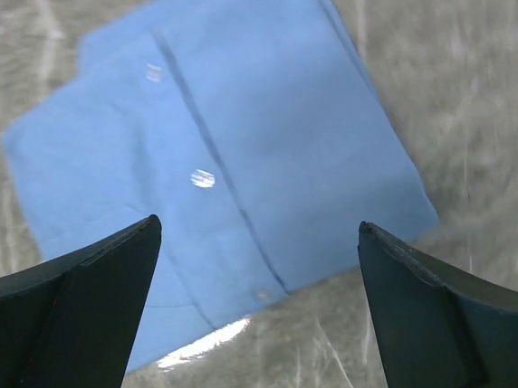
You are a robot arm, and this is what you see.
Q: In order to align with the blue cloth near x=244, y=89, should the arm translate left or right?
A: The side of the gripper that the blue cloth near x=244, y=89 is on is the left.
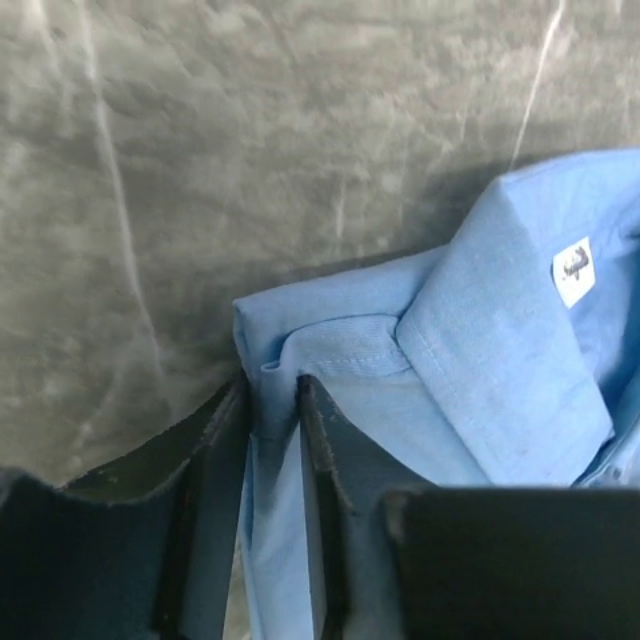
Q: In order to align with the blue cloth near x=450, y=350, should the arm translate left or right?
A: The side of the gripper that the blue cloth near x=450, y=350 is on is the right.
